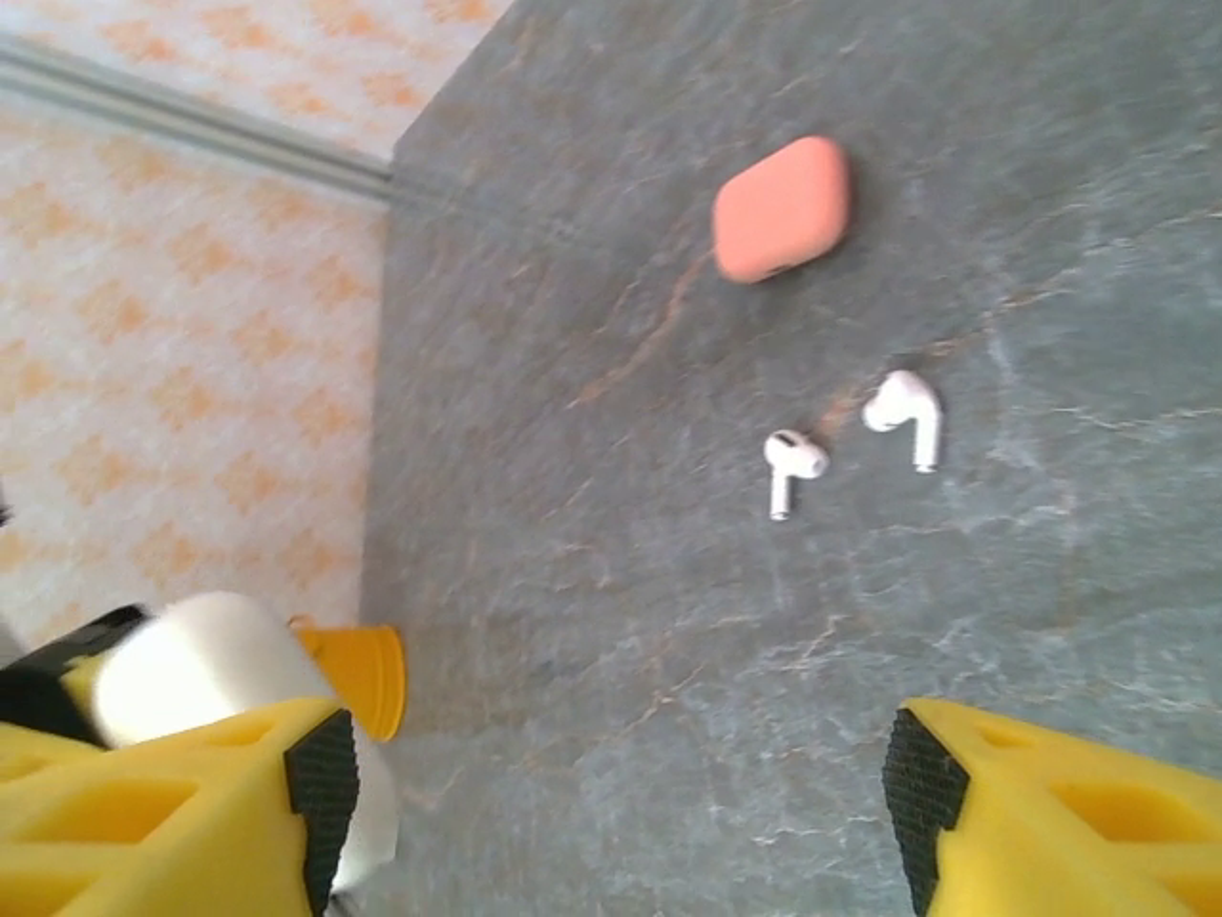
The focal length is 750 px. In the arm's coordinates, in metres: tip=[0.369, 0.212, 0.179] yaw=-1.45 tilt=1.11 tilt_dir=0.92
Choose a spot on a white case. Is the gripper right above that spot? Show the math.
White case: pixel (191, 660)
Where the gripper would land: (1159, 677)
Offset right in the picture ≈ -0.064 m
Offset up in the picture ≈ 0.008 m
Picture right, in the arm's axes = (cos(yaw), sin(yaw)) = (cos(-1.45), sin(-1.45)) = (0.121, -0.993)
Picture up, in the arm's axes = (-sin(yaw), cos(yaw)) = (0.993, 0.121)
Move = offset right × picture right + offset up × picture up = -0.064 × (0.121, -0.993) + 0.008 × (0.993, 0.121) = (0.000, 0.065) m
Goal = tip + move = (0.369, 0.212) + (0.000, 0.065) = (0.369, 0.277) m
Distance to move = √(0.000² + 0.065²) = 0.065 m
Lined up (within 0.02 m)? 0.065 ≥ 0.02, so no
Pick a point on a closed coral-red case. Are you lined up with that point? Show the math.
Closed coral-red case: pixel (779, 209)
Where the gripper would land: (1159, 677)
Offset right in the picture ≈ -0.090 m
Offset up in the picture ≈ 0.163 m
Picture right, in the arm's axes = (cos(yaw), sin(yaw)) = (cos(-1.45), sin(-1.45)) = (0.121, -0.993)
Picture up, in the arm's axes = (-sin(yaw), cos(yaw)) = (0.993, 0.121)
Move = offset right × picture right + offset up × picture up = -0.090 × (0.121, -0.993) + 0.163 × (0.993, 0.121) = (0.151, 0.109) m
Goal = tip + move = (0.369, 0.212) + (0.151, 0.109) = (0.520, 0.321) m
Distance to move = √(0.151² + 0.109²) = 0.186 m
Lined up (within 0.02 m)? 0.186 ≥ 0.02, so no
